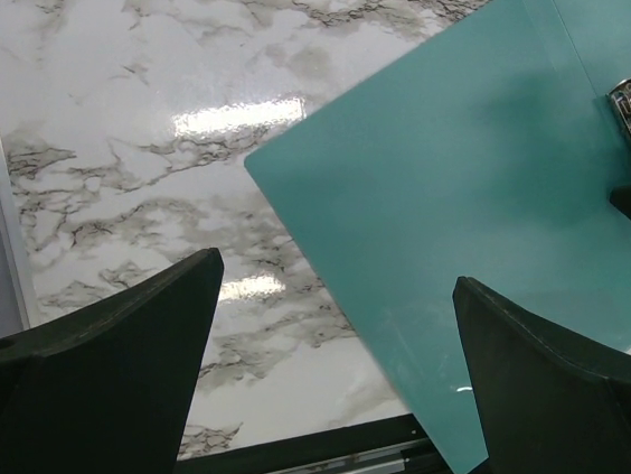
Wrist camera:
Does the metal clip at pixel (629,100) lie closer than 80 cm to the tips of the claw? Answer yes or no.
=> yes
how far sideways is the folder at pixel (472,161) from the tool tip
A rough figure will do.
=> right 10 cm
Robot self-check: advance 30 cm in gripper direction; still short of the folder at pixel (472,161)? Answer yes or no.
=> no
